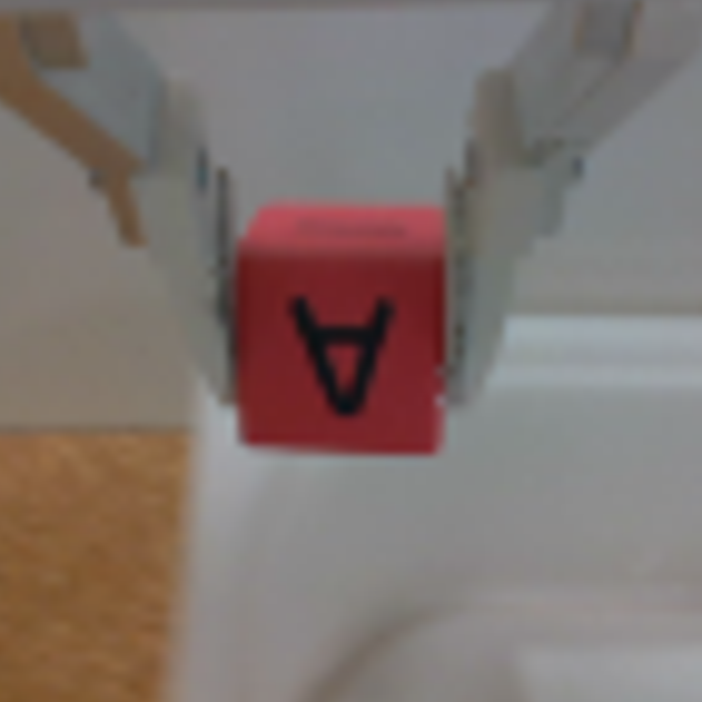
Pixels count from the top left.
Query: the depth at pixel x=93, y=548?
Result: 35 cm.
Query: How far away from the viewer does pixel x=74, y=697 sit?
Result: 31 cm.
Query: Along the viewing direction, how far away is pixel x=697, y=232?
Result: 35 cm.
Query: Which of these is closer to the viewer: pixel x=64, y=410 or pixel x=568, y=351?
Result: Pixel x=568, y=351.
